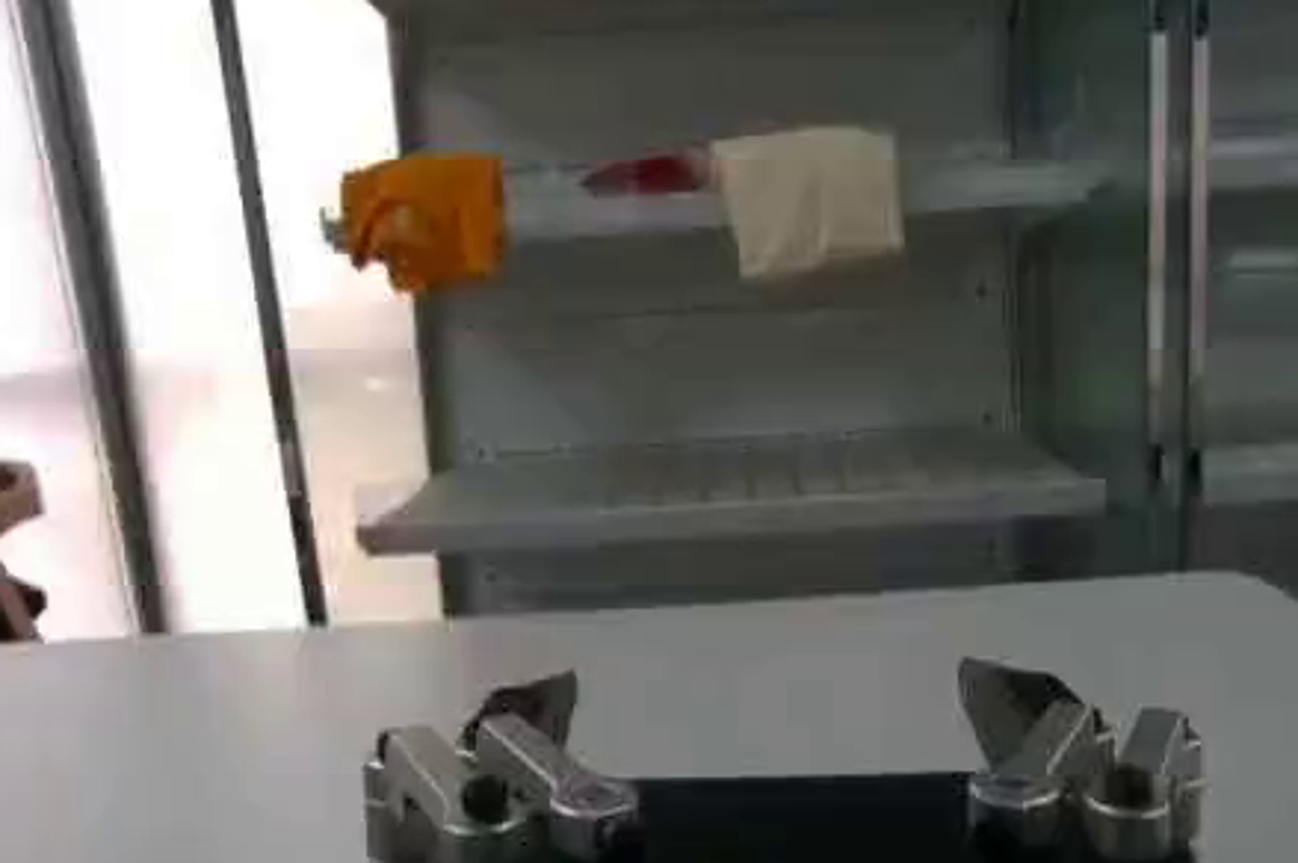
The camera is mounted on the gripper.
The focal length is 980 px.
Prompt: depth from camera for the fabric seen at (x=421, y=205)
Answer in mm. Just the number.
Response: 1099

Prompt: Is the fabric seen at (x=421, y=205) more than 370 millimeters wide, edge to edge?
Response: No.

